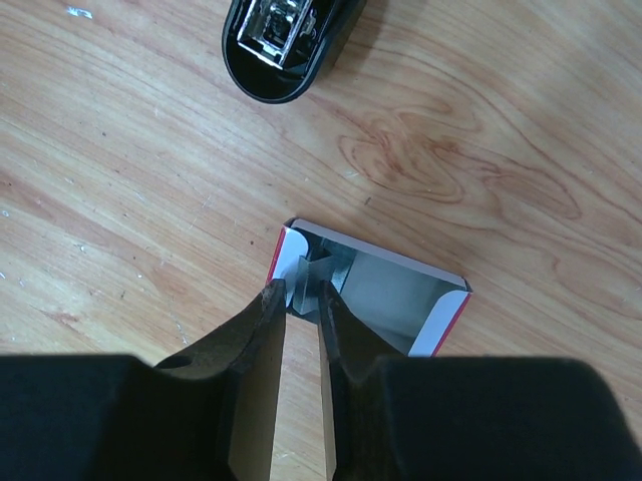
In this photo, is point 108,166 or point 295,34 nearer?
point 295,34

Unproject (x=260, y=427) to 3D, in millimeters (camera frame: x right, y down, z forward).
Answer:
(-13, 42, 86)

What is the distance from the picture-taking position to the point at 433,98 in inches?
4.75

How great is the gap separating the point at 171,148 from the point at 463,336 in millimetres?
136

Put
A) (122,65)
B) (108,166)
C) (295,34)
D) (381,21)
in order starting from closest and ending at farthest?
1. (295,34)
2. (381,21)
3. (122,65)
4. (108,166)

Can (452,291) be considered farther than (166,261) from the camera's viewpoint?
No

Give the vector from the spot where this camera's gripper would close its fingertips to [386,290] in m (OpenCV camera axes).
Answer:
(0.033, 0.001, 0.001)

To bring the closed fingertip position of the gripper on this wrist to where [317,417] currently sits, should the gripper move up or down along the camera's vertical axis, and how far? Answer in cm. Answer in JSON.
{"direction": "down", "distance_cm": 7.1}

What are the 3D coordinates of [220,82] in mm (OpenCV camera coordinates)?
(-33, -53, 132)

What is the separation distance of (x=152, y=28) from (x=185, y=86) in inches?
0.79

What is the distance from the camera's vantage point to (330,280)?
6.07 inches

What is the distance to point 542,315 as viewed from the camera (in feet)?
0.478

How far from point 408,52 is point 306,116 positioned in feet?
0.123

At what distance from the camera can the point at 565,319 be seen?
0.144 metres

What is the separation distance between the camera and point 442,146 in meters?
0.126

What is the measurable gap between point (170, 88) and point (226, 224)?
5.4 centimetres

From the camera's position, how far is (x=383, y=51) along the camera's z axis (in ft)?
0.386

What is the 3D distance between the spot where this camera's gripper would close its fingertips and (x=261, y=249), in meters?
0.024

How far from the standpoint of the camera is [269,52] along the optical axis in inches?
3.91

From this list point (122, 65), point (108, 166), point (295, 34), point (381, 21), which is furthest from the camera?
point (108, 166)

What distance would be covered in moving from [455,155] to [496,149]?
12 mm

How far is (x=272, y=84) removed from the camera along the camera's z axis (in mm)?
105

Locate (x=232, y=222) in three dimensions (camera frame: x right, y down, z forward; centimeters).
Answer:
(-3.4, -0.6, 15.6)

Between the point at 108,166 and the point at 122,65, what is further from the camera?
the point at 108,166

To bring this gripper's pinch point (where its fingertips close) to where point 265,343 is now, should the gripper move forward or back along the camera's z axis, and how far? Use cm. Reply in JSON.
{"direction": "back", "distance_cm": 5.9}

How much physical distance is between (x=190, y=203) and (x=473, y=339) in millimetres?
126

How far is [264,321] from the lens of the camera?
10.1 cm
